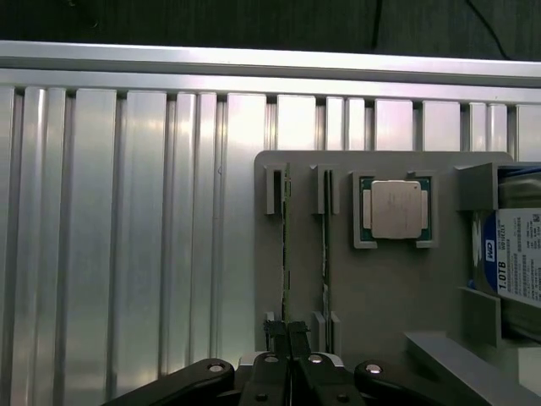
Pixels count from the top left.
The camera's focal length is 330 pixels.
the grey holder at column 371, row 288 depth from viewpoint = 25.5 centimetres
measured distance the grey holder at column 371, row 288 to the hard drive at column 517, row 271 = 9.4 centimetres
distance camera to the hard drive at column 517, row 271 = 20.9 centimetres
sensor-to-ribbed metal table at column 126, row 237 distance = 25.8 centimetres
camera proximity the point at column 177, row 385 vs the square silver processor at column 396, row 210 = the point at column 177, row 385
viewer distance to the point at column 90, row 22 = 109.3 centimetres
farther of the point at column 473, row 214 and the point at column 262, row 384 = the point at column 473, row 214
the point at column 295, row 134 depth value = 26.5 centimetres
